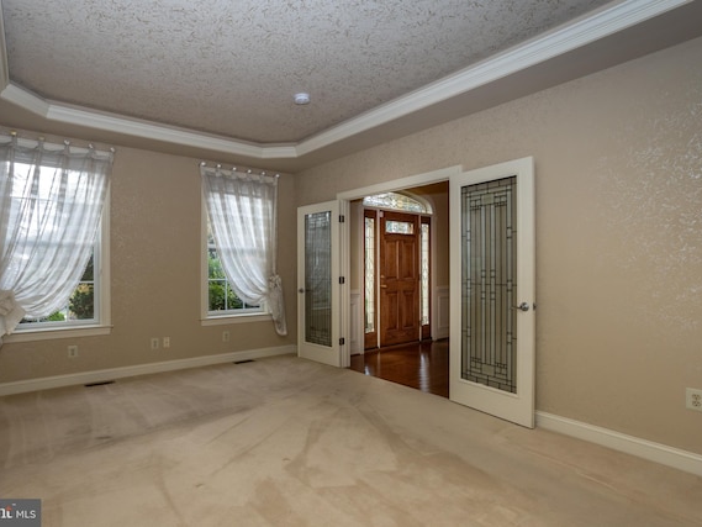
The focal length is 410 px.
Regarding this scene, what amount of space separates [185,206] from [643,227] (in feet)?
15.7

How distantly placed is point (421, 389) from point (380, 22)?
3.38 meters

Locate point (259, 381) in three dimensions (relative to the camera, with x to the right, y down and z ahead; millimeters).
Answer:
(-1009, 1308, 4502)

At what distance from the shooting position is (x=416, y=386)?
440 cm

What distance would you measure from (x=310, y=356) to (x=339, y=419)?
233 centimetres

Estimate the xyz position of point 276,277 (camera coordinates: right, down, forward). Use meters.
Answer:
(-1.06, 0.20, 5.85)

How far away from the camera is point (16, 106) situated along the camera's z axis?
357 cm

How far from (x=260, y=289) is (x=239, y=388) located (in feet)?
5.69

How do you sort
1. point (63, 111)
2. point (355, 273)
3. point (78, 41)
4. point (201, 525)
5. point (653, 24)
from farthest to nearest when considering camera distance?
point (355, 273) → point (63, 111) → point (78, 41) → point (653, 24) → point (201, 525)

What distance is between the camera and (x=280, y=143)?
205 inches

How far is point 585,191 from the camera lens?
120 inches

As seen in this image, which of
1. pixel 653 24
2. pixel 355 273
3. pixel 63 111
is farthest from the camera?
pixel 355 273

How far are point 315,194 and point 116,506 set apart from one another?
14.2 feet

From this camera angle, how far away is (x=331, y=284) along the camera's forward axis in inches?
214

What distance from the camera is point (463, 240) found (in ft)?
12.4

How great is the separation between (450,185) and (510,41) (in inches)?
52.3

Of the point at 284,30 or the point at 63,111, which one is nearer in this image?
the point at 284,30

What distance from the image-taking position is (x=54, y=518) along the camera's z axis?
6.72 feet

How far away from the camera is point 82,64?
10.5 feet

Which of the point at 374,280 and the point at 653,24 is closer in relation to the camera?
the point at 653,24

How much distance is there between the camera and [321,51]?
304 centimetres

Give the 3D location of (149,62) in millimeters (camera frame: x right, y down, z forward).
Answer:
(-1567, -1566, 3175)

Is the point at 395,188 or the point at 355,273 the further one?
the point at 355,273
